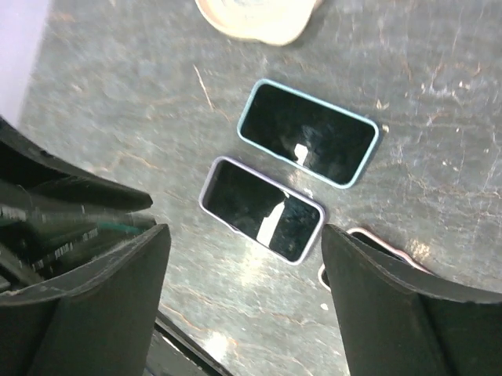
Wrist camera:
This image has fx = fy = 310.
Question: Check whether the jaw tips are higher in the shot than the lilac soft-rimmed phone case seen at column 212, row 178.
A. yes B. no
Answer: B

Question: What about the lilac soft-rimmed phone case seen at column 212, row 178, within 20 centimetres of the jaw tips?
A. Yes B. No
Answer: B

